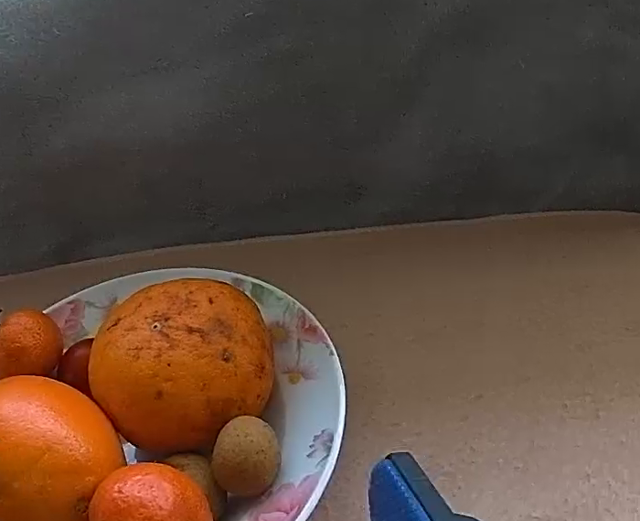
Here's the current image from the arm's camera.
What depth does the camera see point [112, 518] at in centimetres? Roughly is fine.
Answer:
14
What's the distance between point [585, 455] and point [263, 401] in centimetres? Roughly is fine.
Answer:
13
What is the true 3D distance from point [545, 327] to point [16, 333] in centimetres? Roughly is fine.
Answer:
24
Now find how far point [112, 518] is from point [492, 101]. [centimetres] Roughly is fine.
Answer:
24
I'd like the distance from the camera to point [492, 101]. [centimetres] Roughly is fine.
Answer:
26
